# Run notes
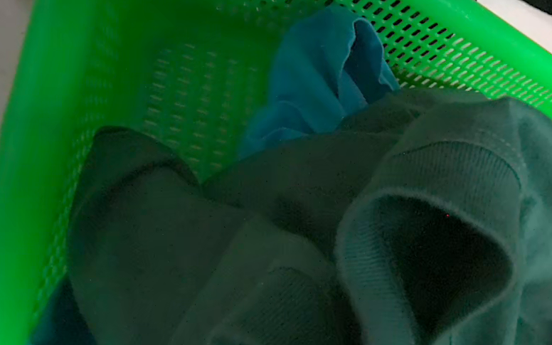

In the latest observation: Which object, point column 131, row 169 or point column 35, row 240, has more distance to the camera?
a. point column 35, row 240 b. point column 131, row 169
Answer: b
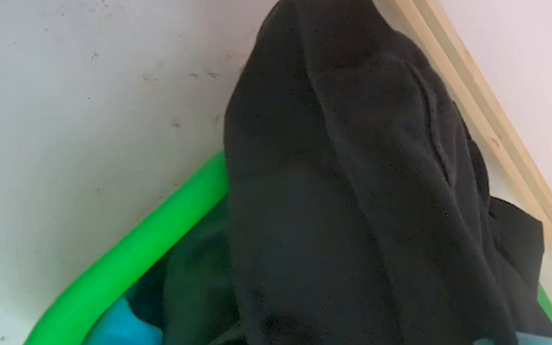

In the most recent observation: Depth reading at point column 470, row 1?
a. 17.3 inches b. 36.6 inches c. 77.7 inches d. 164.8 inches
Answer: a
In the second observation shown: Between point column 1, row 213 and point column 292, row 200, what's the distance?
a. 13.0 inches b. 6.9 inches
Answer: b
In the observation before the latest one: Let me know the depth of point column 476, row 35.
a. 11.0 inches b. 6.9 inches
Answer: a
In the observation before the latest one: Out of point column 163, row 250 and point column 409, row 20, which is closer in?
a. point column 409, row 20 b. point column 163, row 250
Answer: b
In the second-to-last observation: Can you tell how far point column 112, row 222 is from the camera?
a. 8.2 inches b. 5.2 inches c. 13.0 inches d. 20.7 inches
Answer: a
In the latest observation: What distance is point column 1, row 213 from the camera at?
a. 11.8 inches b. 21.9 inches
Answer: a
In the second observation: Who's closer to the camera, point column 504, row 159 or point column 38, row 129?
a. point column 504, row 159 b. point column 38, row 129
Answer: b
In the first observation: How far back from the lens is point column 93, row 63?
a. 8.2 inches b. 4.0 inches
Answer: a
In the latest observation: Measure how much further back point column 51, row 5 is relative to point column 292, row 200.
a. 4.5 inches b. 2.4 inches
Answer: a
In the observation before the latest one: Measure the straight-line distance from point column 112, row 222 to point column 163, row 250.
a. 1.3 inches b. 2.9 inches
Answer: a
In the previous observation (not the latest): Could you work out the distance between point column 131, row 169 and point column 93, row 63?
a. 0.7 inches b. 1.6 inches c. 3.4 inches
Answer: b
